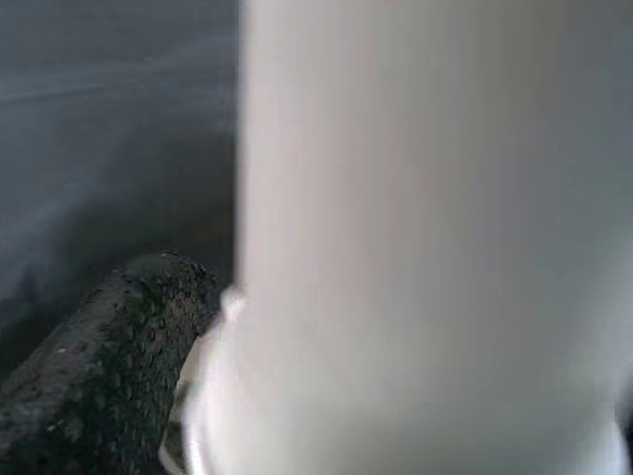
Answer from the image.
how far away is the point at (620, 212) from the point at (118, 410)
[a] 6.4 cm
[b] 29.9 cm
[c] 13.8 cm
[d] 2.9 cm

a

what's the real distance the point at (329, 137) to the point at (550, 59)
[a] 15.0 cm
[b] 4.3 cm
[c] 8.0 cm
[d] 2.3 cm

d

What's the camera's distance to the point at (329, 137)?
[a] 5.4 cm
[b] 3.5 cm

a

